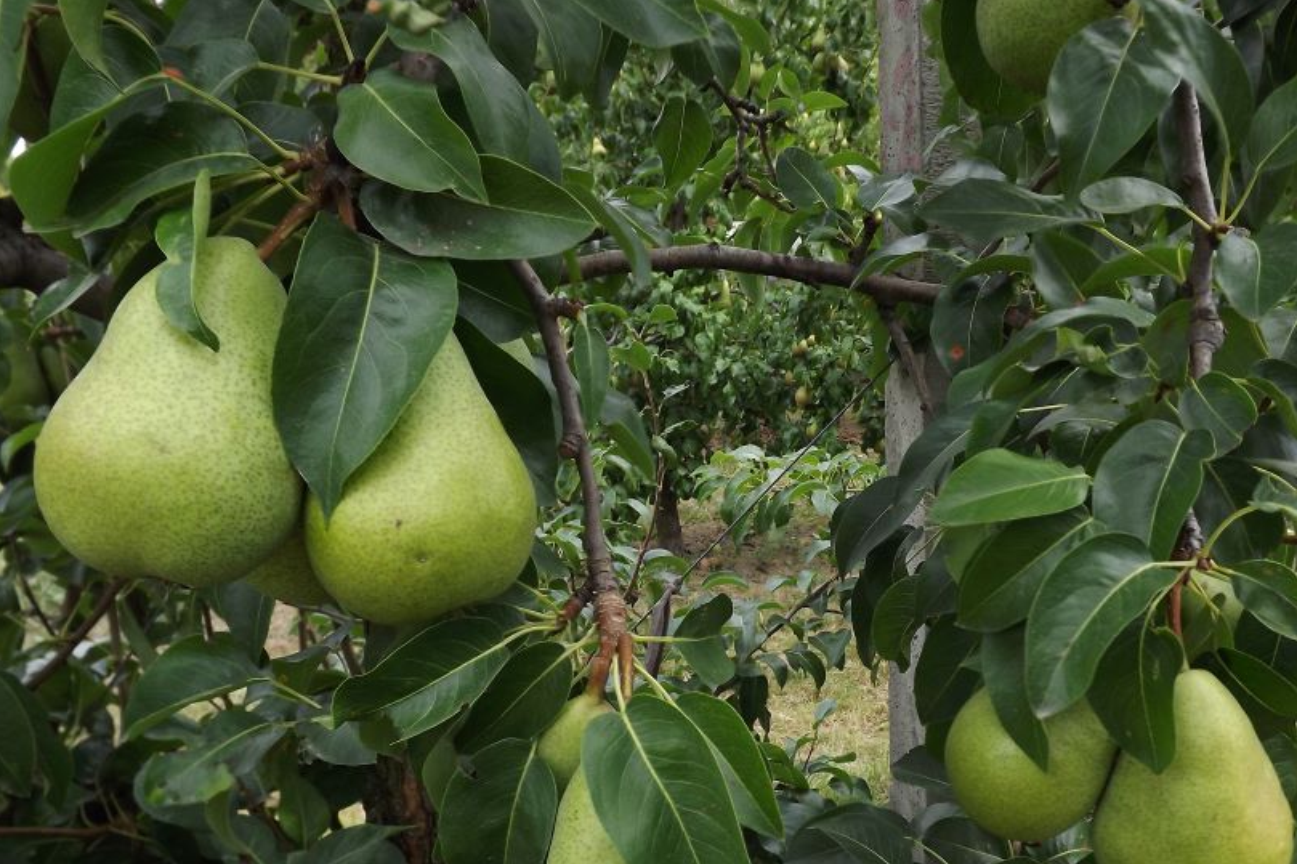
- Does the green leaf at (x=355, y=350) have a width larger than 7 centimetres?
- no
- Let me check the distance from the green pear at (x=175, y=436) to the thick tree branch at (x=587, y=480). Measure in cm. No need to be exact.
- roughly 13 centimetres
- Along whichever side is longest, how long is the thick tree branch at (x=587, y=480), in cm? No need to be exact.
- roughly 14 centimetres
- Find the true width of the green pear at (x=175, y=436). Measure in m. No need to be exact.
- roughly 0.07 metres
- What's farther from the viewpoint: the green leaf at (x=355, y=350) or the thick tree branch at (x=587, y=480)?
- the thick tree branch
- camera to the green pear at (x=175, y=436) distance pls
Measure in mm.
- roughly 392 millimetres
